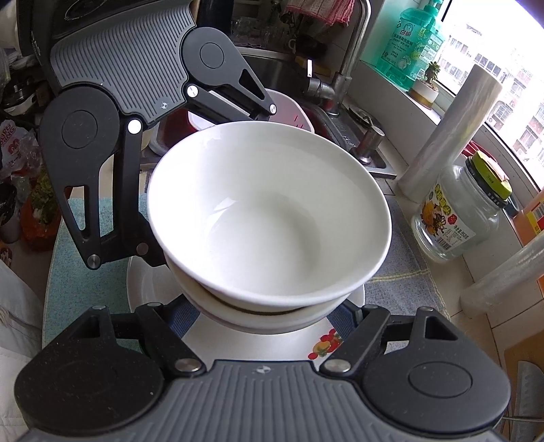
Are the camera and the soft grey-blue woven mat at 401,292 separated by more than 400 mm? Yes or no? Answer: no
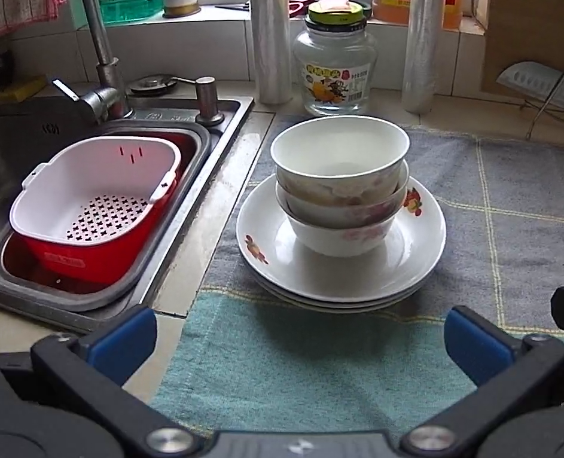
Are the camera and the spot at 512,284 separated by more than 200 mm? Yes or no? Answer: yes
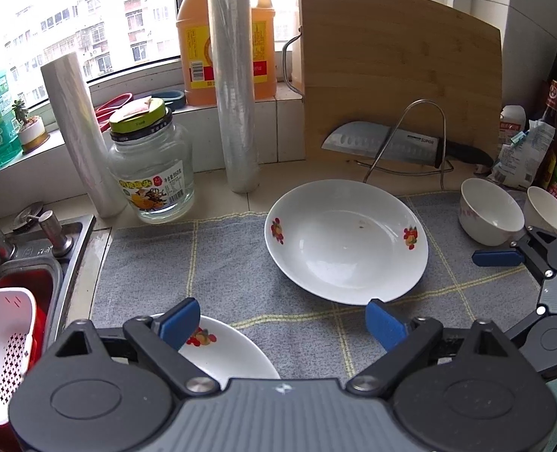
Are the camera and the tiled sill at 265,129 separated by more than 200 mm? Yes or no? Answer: yes
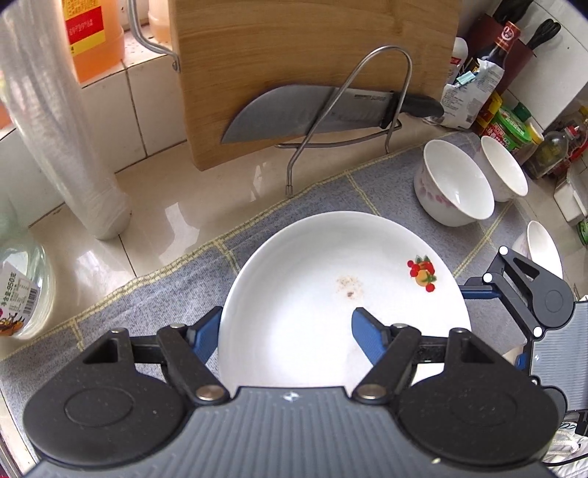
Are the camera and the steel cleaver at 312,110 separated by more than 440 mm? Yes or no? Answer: no
